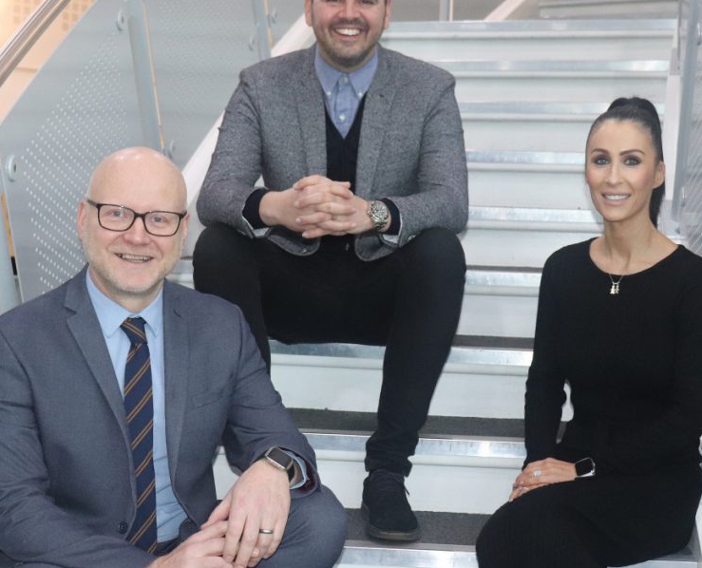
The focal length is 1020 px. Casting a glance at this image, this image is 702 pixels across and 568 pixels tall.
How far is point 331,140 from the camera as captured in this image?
255 cm

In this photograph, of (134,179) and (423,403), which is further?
(423,403)

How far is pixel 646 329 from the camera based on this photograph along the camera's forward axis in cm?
194

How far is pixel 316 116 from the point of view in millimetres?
2536

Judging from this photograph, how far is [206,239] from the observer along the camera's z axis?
230cm

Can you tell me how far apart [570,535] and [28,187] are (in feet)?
4.30

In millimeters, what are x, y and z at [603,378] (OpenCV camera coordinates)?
(490, 183, 1979)

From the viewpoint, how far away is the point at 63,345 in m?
1.75

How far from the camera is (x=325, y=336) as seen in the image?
248cm

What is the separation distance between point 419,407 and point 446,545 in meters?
0.29

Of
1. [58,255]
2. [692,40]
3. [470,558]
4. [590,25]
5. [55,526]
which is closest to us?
[55,526]

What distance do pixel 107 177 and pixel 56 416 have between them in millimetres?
431

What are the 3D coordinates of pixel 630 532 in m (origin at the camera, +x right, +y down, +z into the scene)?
(0.50, 0.45, 1.84)

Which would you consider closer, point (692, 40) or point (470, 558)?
point (470, 558)

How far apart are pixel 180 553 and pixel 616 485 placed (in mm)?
791

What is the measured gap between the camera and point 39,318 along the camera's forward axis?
1.76m

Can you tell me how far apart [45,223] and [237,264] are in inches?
17.6

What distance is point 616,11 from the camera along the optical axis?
5462 millimetres

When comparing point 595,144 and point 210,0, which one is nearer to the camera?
point 595,144

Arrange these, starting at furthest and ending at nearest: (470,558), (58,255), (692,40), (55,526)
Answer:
(692,40), (58,255), (470,558), (55,526)

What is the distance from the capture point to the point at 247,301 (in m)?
2.23

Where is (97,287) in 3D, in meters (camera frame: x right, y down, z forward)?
(-0.46, 0.01, 1.83)

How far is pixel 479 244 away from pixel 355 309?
0.84m
